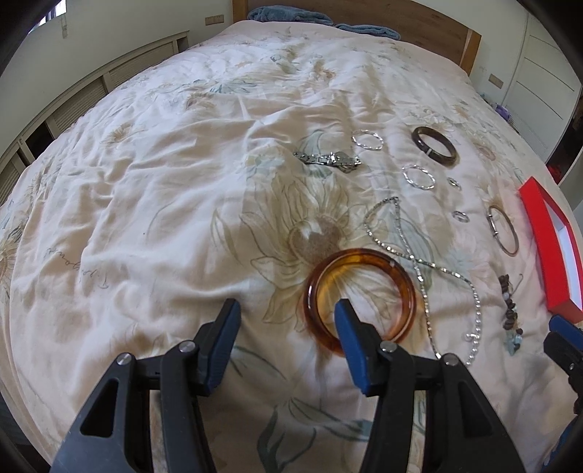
Prompt: Work out how far the point at column 426, row 193 is from the camera's viewpoint. In cm, please. Digits only.
Response: 19.2

Prompt: Of the point at column 454, row 225 and the point at column 365, row 309, which sits deeper in the scene?
Response: point at column 454, row 225

Prompt: How far does the point at column 369, row 365 lie from the point of view of this shot? In cm, please. Digits only.
Response: 6.7

Prompt: Where along the depth axis is the point at column 254, row 235, counting from the camera? In cm, please. Digits only.
Response: 13.8

Prompt: Which sits further from the lens, the point at column 183, row 356 or the point at column 286, row 135?
Response: point at column 286, row 135

Prompt: Give the 3D distance separating the point at column 426, row 193 and the point at column 369, row 365. In cm, please. Digits only.
Response: 19.2

